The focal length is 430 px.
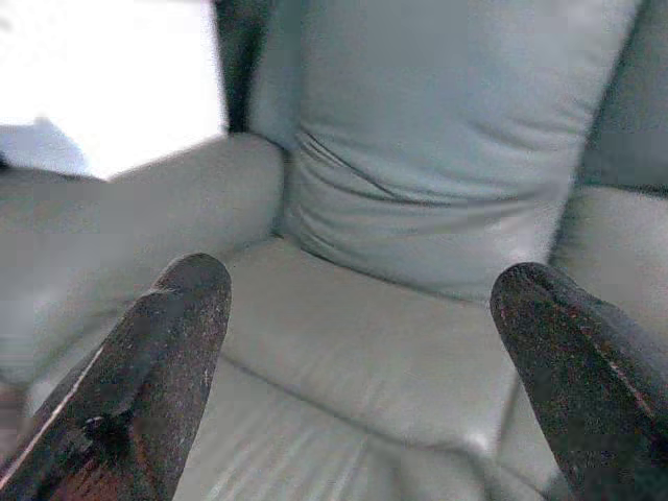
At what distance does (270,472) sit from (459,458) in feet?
0.647

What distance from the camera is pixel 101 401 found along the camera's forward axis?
0.056 metres

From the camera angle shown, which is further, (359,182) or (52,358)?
(359,182)

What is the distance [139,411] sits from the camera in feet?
0.190

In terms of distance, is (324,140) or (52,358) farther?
(324,140)

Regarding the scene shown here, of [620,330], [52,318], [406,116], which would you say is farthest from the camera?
[406,116]

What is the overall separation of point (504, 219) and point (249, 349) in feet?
1.367

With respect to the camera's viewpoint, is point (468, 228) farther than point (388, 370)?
Yes

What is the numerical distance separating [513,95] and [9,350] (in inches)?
28.36

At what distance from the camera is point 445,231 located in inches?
25.75

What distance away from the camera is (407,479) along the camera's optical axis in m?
0.421

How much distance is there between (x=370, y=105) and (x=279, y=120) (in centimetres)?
26.0

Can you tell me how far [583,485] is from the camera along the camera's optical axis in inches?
2.77

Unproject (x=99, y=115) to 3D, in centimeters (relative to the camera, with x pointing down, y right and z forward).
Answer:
(-20.3, -36.3, 63.9)

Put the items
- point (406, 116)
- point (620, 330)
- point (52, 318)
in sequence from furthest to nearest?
point (406, 116)
point (52, 318)
point (620, 330)

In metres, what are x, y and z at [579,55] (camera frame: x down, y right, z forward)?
(-0.253, 0.314, 0.554)

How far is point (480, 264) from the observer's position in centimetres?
64.8

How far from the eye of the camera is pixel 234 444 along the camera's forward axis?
448 mm

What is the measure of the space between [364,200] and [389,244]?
0.082 metres

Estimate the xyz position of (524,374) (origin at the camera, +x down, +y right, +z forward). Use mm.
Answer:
(26, 39, 89)

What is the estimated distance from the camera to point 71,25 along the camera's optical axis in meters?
0.576

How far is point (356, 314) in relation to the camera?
624 mm

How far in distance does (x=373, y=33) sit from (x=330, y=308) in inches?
16.18
